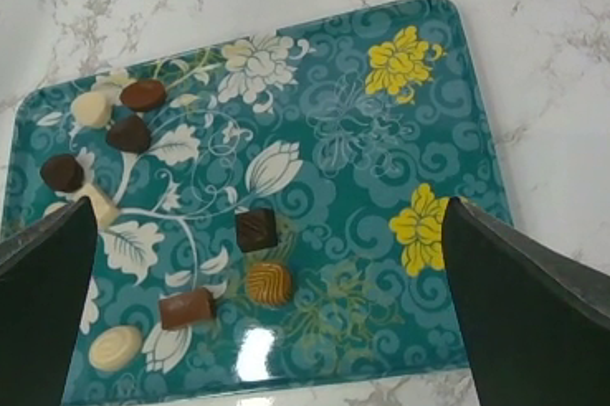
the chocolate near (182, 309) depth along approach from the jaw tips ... 10.7 cm.
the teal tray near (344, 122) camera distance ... 47.0 cm.
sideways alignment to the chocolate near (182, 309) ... Left 5.8 cm.
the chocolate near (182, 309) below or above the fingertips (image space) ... Below.
